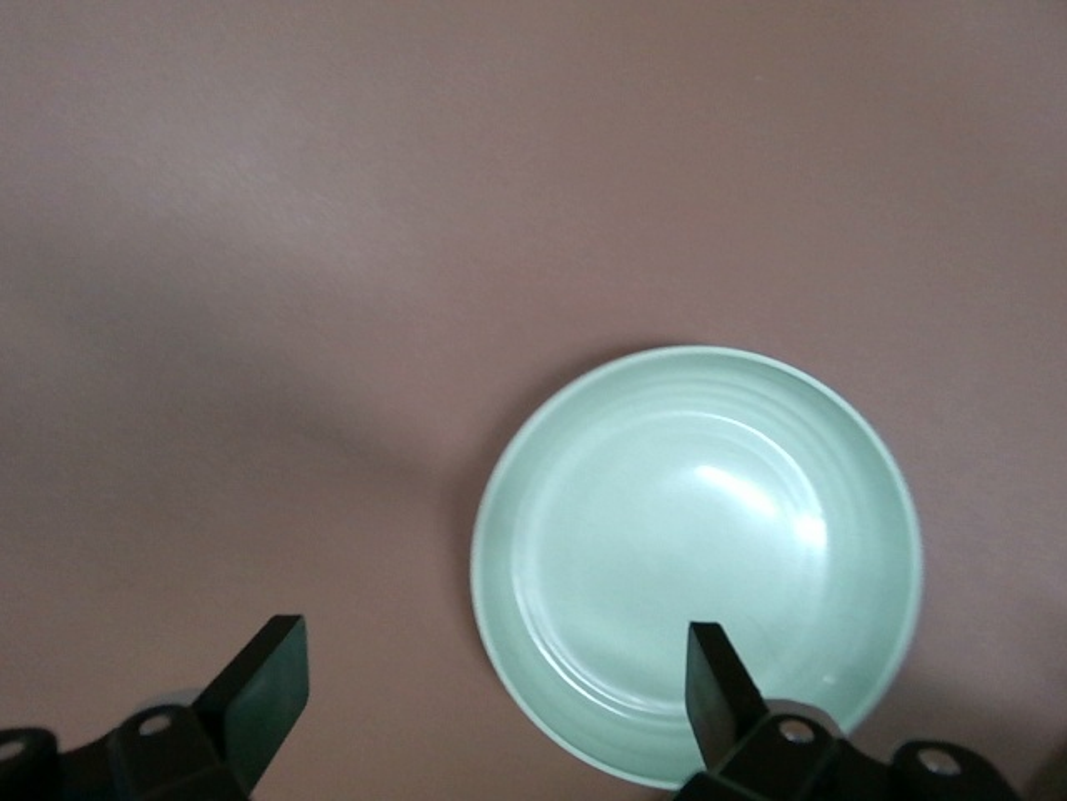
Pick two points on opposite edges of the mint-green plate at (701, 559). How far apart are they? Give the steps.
Physical size ≈ 19.9 cm
Opposite edges: (479, 630), (905, 488)
Apparent size = sqrt((905 - 479)^2 + (630 - 488)^2) = 449 px
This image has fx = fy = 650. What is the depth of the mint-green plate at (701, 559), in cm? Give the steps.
Distance from the camera = focal length * physical size / apparent size = 650 * 19.9 / 449 = 28.8 cm
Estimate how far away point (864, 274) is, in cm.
30.7
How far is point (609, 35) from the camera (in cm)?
30.5
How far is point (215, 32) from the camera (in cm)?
30.5
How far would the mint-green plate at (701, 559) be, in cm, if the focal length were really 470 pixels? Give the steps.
Distance from the camera = focal length * physical size / apparent size = 470 * 19.9 / 449 = 20.8 cm
